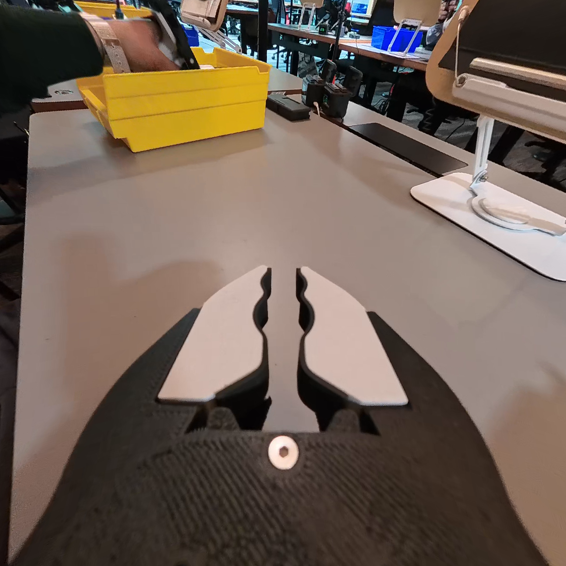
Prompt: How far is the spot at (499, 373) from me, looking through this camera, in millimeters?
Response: About 199 millimeters

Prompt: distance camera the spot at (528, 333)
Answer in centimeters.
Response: About 22.7 centimeters

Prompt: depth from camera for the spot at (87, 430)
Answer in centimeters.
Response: About 5.8 centimeters

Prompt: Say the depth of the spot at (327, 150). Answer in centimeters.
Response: About 47.5 centimeters

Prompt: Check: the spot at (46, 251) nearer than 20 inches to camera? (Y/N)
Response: Y

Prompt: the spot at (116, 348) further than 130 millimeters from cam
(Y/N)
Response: Y

